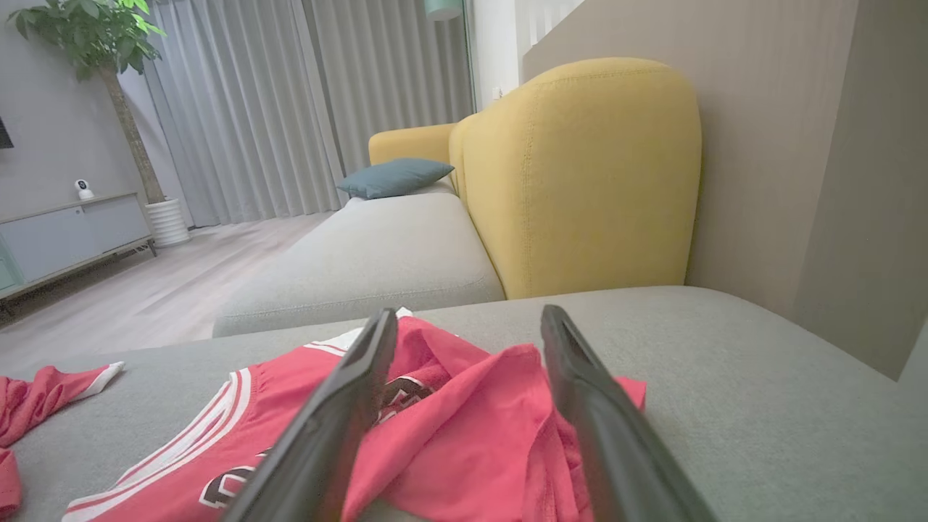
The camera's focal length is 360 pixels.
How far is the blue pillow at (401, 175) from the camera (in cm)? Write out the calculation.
Physical span: about 53.4 cm
Opposite edges: (345, 191), (446, 164)
Span in the image = sqrt((446 - 345)^2 + (191 - 164)^2) = 105 px
Depth = focal length * physical span / span in the image = 360 * 53.4 / 105 = 183.1 cm
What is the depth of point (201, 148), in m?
3.412
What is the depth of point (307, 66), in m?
3.227
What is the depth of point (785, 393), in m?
0.275
